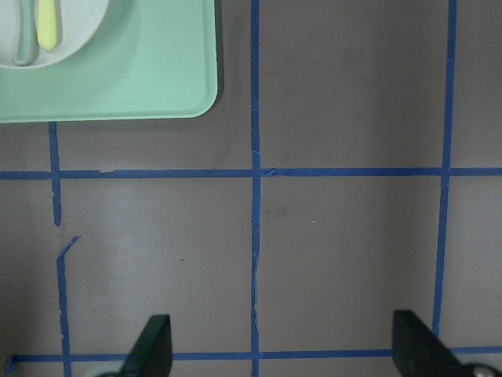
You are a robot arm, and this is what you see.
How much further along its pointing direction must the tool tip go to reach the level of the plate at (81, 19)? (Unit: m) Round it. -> Close to 0.28 metres.
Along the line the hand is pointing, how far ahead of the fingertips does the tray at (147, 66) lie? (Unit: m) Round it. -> The tray at (147, 66): 0.29 metres.
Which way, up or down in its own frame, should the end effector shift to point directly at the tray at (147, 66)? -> For pointing at the tray at (147, 66), the required vertical shift in the tool frame is up.
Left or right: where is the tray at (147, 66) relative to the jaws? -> For the tray at (147, 66), it's left.
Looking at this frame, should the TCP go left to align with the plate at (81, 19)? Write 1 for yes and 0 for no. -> 1
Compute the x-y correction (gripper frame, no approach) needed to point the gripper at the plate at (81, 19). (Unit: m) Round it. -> Shift 0.21 metres to the left and 0.23 metres up.
